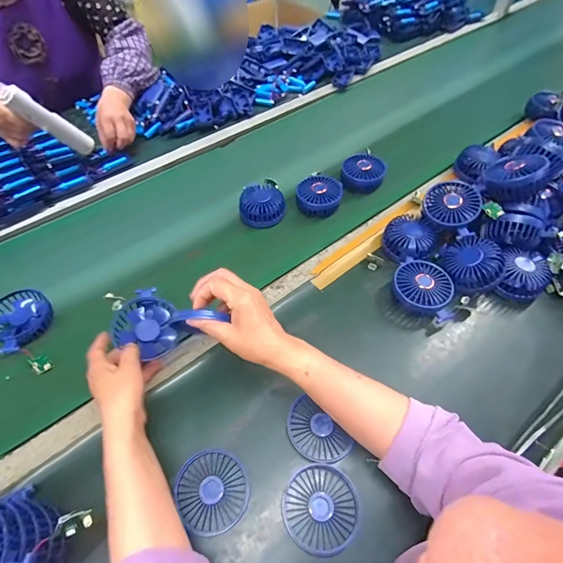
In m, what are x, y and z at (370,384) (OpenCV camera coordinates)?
(0.102, 0.119, 0.416)

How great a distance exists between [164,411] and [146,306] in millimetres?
150

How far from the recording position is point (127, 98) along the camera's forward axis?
2.631 feet

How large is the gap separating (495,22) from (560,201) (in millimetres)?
808

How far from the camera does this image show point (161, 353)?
0.49m

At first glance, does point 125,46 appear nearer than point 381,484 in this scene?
No

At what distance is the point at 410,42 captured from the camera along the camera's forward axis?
1087 mm

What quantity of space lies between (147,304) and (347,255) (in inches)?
13.18

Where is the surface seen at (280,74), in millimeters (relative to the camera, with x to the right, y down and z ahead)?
(-5, -544, 950)

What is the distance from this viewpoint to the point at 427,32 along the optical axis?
3.557 ft

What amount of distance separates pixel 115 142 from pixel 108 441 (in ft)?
2.08

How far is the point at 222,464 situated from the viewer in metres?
0.44

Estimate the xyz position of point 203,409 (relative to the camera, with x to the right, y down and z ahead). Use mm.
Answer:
(-116, 189, 526)

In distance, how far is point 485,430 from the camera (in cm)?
48.4

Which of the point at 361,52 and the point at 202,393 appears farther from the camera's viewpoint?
the point at 361,52

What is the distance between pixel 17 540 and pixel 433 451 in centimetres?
39.2

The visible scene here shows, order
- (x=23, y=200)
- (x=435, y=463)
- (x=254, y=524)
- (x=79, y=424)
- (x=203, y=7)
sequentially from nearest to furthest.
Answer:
(x=435, y=463)
(x=254, y=524)
(x=79, y=424)
(x=23, y=200)
(x=203, y=7)

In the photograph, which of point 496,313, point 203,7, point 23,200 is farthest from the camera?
point 203,7

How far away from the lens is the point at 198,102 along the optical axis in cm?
86.4

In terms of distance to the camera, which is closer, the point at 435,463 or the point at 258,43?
the point at 435,463

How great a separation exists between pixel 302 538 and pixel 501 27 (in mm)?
1436

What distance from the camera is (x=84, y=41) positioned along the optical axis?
851mm

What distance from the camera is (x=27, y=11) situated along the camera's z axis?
760 millimetres
